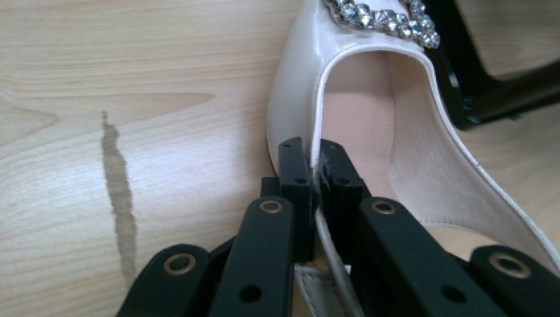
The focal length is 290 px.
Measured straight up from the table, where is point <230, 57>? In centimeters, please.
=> 0.0 cm
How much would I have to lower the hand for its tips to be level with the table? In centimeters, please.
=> 4.7 cm
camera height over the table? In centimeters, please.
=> 14.7 cm
